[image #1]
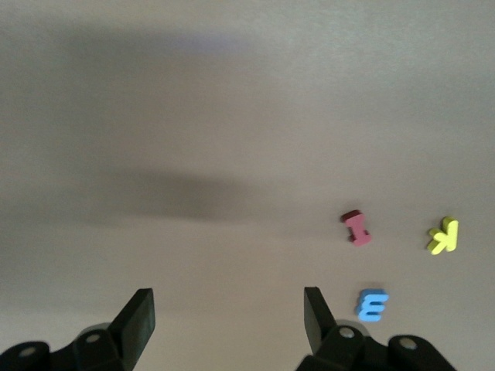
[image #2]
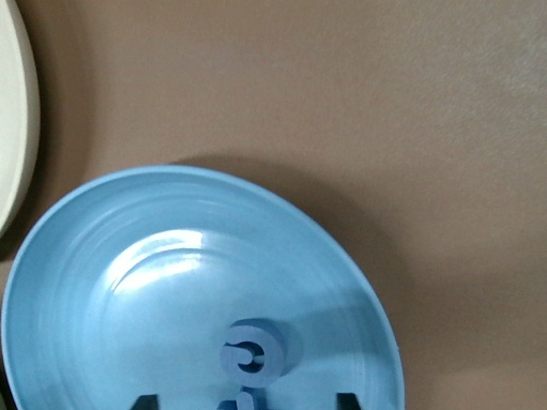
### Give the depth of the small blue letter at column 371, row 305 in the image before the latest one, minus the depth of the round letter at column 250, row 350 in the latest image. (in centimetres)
10

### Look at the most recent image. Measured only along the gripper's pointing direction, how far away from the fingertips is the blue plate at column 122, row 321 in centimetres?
6

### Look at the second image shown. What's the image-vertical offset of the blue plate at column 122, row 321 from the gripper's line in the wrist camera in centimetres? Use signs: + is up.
2

